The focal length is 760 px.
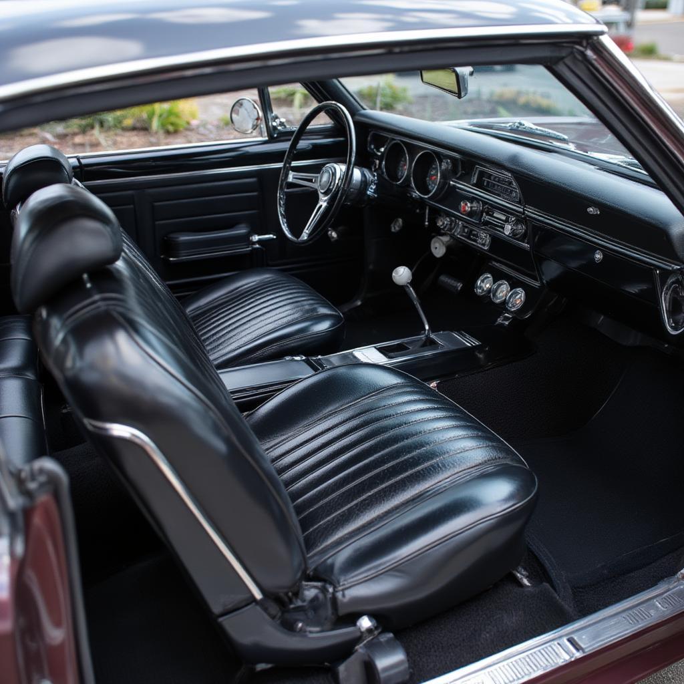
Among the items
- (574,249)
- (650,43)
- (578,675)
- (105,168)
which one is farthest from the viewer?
(650,43)

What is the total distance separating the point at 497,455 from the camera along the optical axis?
1.55 m

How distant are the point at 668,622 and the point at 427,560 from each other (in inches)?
20.8

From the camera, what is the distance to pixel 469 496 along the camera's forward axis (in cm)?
141

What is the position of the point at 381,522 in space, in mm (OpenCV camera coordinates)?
(72, 328, 1380)

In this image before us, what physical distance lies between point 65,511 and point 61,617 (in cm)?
14

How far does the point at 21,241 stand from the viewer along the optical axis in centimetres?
105

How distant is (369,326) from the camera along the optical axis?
3.28 m

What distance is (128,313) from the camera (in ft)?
3.34

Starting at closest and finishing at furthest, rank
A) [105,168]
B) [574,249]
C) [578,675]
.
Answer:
[578,675], [574,249], [105,168]

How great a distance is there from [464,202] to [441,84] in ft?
2.56

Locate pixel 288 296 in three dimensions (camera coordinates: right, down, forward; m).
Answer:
(-0.18, -0.15, 2.51)

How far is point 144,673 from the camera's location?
138 cm

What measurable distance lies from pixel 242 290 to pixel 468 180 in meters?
0.88

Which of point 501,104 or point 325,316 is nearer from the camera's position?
point 325,316

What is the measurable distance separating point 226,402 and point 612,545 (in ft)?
4.30

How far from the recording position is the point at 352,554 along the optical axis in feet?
4.35

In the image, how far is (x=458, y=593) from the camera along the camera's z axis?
1.39 m

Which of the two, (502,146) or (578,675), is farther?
(502,146)

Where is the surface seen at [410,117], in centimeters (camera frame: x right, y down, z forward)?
(28, -90, 306)

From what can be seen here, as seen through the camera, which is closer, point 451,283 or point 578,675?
point 578,675

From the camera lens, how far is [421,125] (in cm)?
289

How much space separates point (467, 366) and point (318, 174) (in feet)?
3.37
